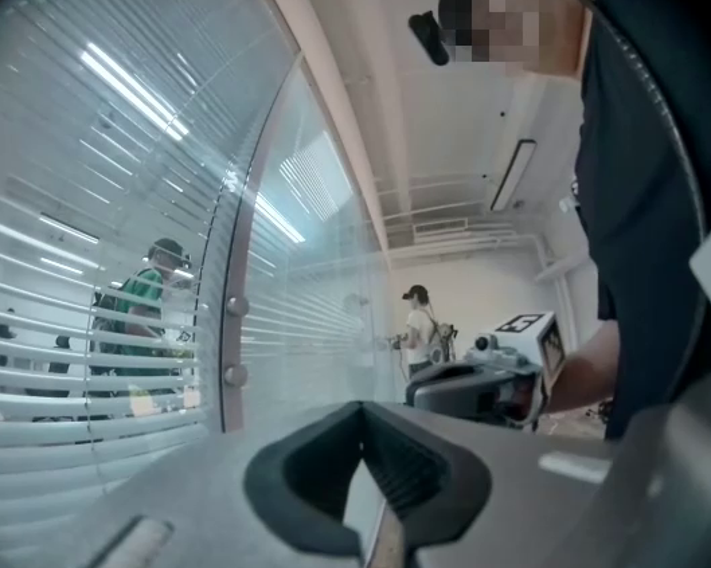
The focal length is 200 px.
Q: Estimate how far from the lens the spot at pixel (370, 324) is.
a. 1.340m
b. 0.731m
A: a.
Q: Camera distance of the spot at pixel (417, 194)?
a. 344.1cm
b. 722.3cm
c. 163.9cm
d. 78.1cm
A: a.
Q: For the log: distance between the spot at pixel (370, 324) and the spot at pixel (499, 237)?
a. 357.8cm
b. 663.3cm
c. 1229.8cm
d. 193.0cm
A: a.
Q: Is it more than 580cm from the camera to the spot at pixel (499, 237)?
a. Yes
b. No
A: b.
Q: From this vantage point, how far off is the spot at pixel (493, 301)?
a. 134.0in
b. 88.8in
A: a.
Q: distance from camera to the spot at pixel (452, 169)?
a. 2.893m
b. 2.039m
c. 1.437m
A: a.
